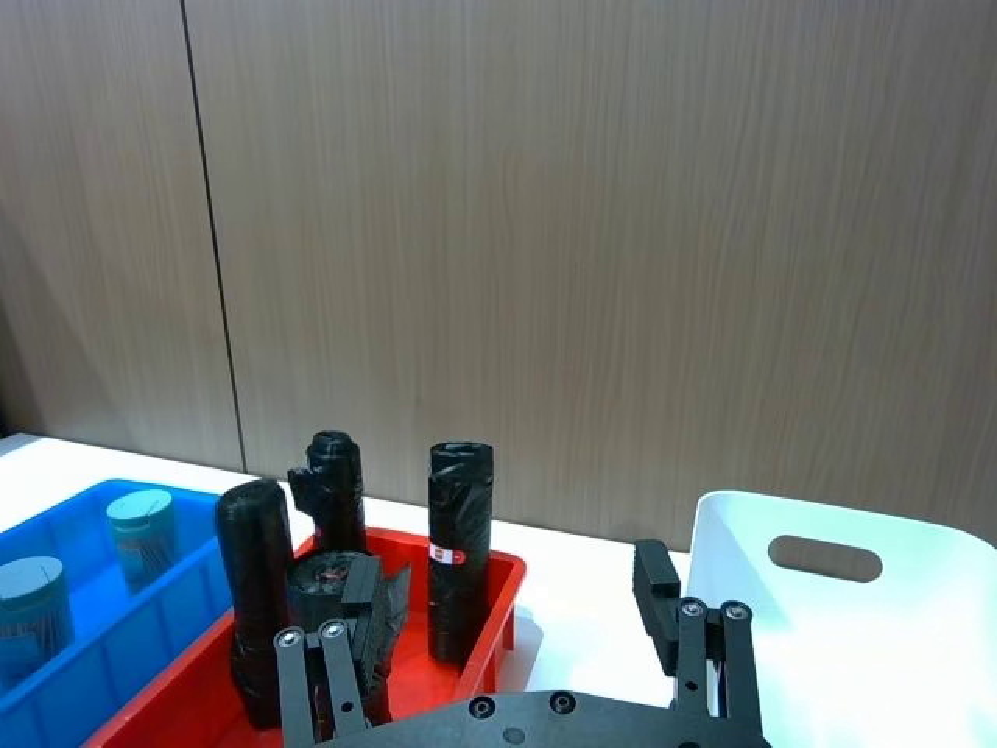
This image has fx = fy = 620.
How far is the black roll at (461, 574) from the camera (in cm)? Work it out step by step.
Real size ≈ 16.2 cm
Edges: (461, 443), (461, 664)
Size in the image = 664 − 443 = 221 px
Depth = focal length × real size / size in the image = 620 × 16.2 / 221 = 45.4 cm
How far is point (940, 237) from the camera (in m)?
0.46
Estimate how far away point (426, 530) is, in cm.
63.7
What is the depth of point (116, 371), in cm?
75.7
